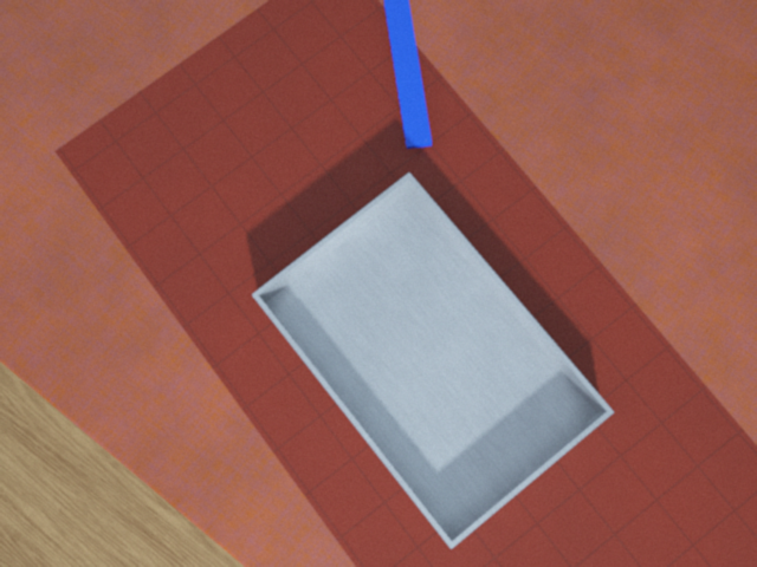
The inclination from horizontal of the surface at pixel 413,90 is 0°.
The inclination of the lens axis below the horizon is 79°.
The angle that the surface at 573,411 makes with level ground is 0°.
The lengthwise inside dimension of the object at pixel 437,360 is 17.1 cm.
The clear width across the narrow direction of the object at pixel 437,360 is 10.9 cm.
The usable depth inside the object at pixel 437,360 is 2.4 cm.
